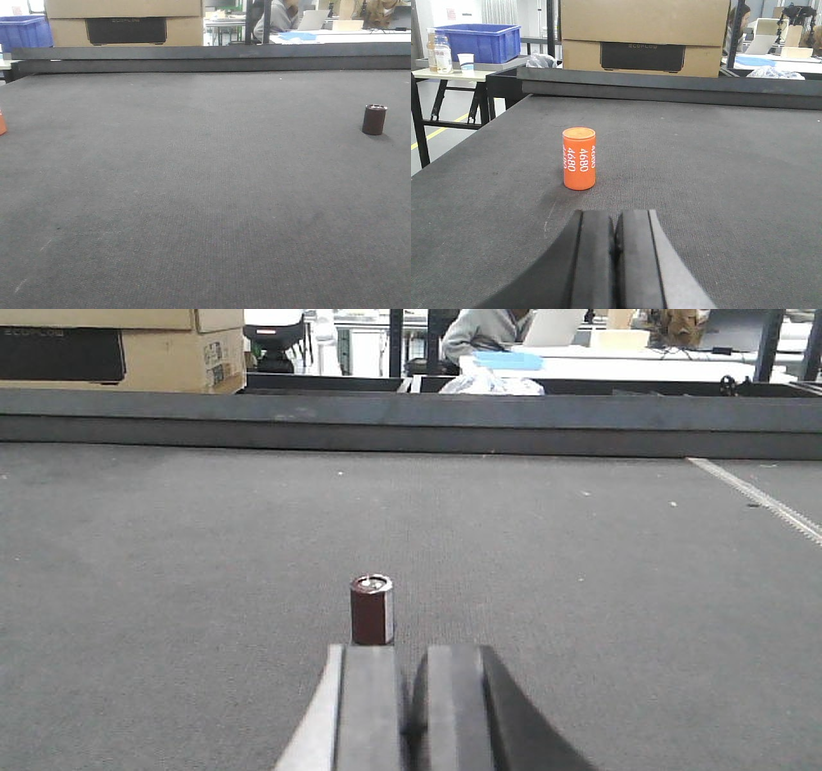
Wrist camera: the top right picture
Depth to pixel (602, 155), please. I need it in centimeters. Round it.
That's 57 cm.
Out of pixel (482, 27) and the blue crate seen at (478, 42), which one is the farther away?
Pixel (482, 27) is deeper.
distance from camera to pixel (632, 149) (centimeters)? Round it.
Roughly 60 cm from the viewpoint.
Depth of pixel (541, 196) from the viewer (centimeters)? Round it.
It's 43 cm away.
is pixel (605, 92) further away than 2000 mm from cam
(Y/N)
N
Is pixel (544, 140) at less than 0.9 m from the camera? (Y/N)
Y
